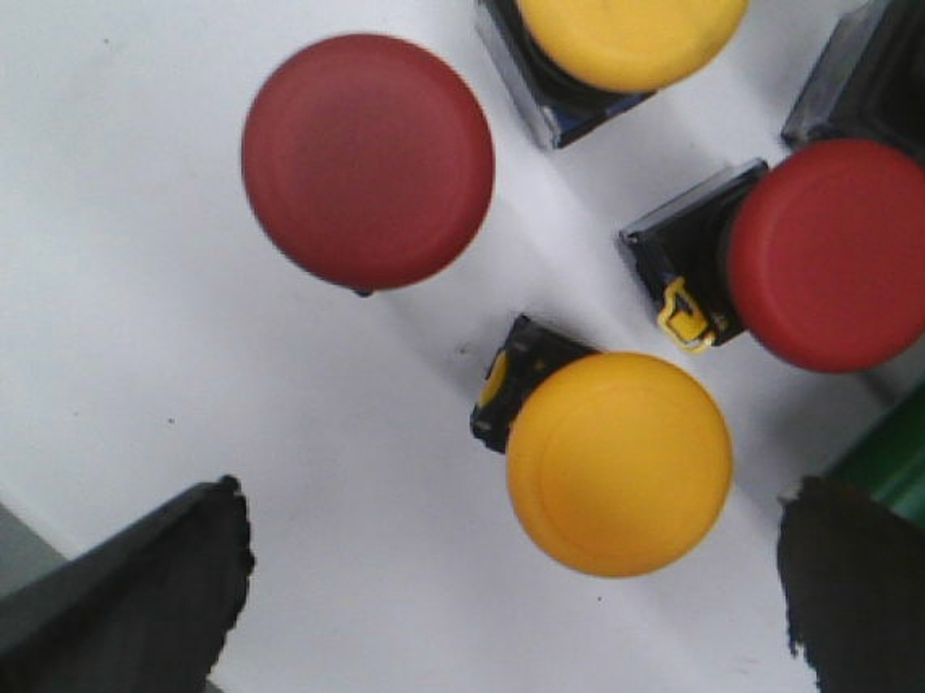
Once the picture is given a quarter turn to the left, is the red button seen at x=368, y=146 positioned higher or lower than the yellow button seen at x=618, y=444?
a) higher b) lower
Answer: b)
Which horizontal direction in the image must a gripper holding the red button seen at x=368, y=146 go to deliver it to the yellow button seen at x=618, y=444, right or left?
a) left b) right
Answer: b)
